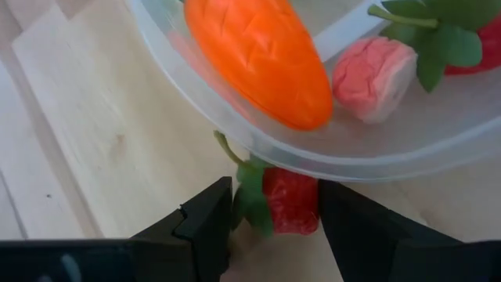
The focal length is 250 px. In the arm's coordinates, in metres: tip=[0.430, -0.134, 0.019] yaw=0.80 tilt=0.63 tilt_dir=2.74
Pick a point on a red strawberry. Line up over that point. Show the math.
Red strawberry: at (290, 199)
Where the gripper would land: (276, 187)
Offset right in the picture: about 0.007 m
Offset up in the picture: about -0.006 m
Picture right, in the arm's axes = (cos(yaw), sin(yaw)) = (cos(0.80), sin(0.80)) = (0.697, 0.717)
Picture up, in the arm's axes = (-sin(yaw), cos(yaw)) = (-0.717, 0.697)
Move = offset right * picture right + offset up * picture up = 0.007 * (0.697, 0.717) + (-0.006) * (-0.717, 0.697) = (0.009, 0.001) m
New position = tip + move = (0.430, -0.134) + (0.009, 0.001) = (0.439, -0.133) m
Length of the move = sqrt(0.009^2 + 0.001^2) = 0.009 m
Already lined up (within 0.02 m)? 0.009 < 0.02, so yes
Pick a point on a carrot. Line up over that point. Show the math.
Carrot: at (262, 58)
Where the gripper would land: (276, 187)
Offset right in the picture: about 0.003 m
Offset up in the picture: about 0.038 m
Picture right, in the arm's axes = (cos(yaw), sin(yaw)) = (cos(0.80), sin(0.80)) = (0.697, 0.717)
Picture up, in the arm's axes = (-sin(yaw), cos(yaw)) = (-0.717, 0.697)
Move = offset right * picture right + offset up * picture up = 0.003 * (0.697, 0.717) + 0.038 * (-0.717, 0.697) = (-0.025, 0.029) m
New position = tip + move = (0.430, -0.134) + (-0.025, 0.029) = (0.405, -0.105) m
Length of the move = sqrt((-0.025)^2 + 0.029^2) = 0.038 m
Already lined up (within 0.02 m)? 0.038 >= 0.02, so no
